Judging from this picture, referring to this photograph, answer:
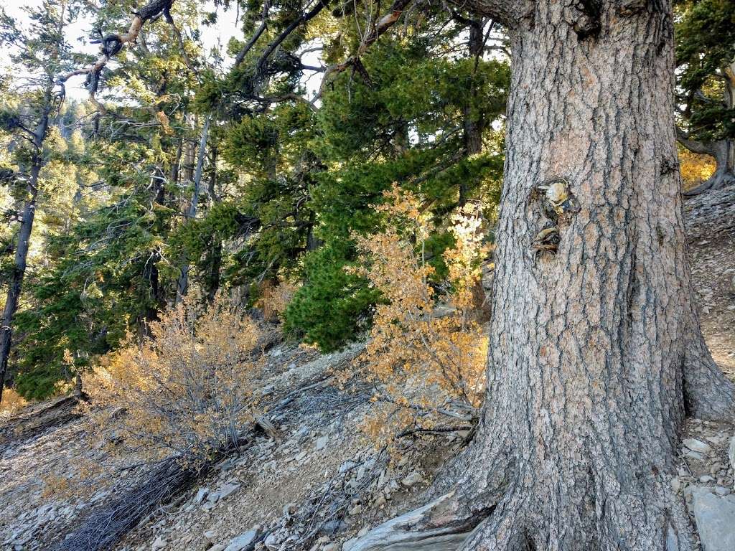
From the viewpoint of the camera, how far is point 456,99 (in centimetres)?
516

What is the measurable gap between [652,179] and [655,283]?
1.61 feet

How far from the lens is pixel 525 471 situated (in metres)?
1.93

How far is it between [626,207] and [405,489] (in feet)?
7.43

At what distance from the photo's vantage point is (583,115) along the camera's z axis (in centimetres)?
188

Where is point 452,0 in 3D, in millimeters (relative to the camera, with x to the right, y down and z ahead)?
(499, -1614, 2299)

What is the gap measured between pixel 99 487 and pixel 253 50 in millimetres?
9015

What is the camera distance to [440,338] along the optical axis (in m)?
3.10

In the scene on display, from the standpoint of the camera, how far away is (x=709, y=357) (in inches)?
76.6

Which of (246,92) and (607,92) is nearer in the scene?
(607,92)

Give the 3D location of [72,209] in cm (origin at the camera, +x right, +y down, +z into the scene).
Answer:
(-1352, -301, 1798)

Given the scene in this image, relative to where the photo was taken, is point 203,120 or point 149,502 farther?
point 203,120

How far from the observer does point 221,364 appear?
511 cm

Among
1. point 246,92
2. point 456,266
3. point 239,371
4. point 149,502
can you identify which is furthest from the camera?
point 246,92

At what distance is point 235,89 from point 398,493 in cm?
779

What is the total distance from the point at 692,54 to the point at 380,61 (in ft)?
17.4

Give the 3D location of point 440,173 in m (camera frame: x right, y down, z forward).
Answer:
(0.97, -1.35, 5.22)

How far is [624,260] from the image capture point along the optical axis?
71.1 inches

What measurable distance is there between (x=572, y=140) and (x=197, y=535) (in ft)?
14.0

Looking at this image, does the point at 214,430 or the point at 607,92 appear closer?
the point at 607,92

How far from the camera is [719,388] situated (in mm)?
1872

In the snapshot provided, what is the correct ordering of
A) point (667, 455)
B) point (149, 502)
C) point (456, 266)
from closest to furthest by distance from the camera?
1. point (667, 455)
2. point (456, 266)
3. point (149, 502)

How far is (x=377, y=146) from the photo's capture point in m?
6.27
